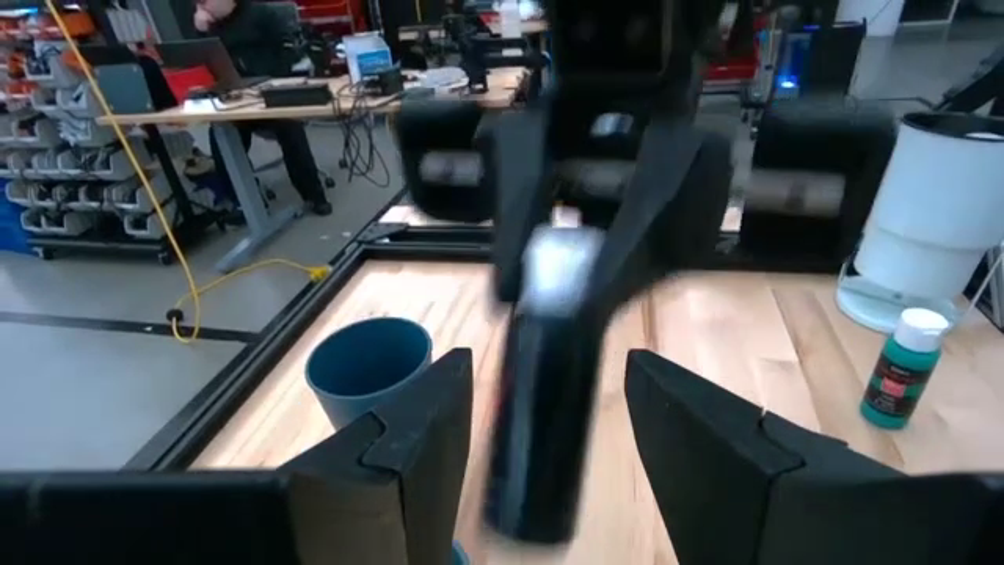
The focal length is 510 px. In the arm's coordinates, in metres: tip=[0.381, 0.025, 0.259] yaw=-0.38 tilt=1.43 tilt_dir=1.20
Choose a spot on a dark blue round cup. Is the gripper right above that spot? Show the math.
Dark blue round cup: pixel (374, 353)
Where the gripper would land: (558, 553)
Gap right in the image ≈ -0.121 m
Gap up in the image ≈ 0.226 m
Image right, in the arm's axes = (cos(yaw), sin(yaw)) = (cos(-0.38), sin(-0.38)) = (0.929, -0.371)
Image up, in the arm's axes = (-sin(yaw), cos(yaw)) = (0.371, 0.929)
Move = gap right × image right + gap up × image up = -0.121 × (0.929, -0.371) + 0.226 × (0.371, 0.929) = (-0.029, 0.255) m
Goal = tip + move = (0.381, 0.025) + (-0.029, 0.255) = (0.352, 0.280) m
Distance to move = √((-0.029)² + 0.255²) = 0.257 m
Lined up (within 0.02 m)? 0.257 ≥ 0.02, so no
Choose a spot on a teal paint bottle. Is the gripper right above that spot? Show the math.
Teal paint bottle: pixel (912, 352)
Where the gripper would land: (558, 553)
Gap right in the image ≈ 0.278 m
Gap up in the image ≈ 0.216 m
Image right, in the arm's axes = (cos(yaw), sin(yaw)) = (cos(-0.38), sin(-0.38)) = (0.929, -0.371)
Image up, in the arm's axes = (-sin(yaw), cos(yaw)) = (0.371, 0.929)
Move = gap right × image right + gap up × image up = 0.278 × (0.929, -0.371) + 0.216 × (0.371, 0.929) = (0.338, 0.098) m
Goal = tip + move = (0.381, 0.025) + (0.338, 0.098) = (0.719, 0.123) m
Distance to move = √(0.338² + 0.098²) = 0.352 m
Lined up (within 0.02 m)? 0.352 ≥ 0.02, so no
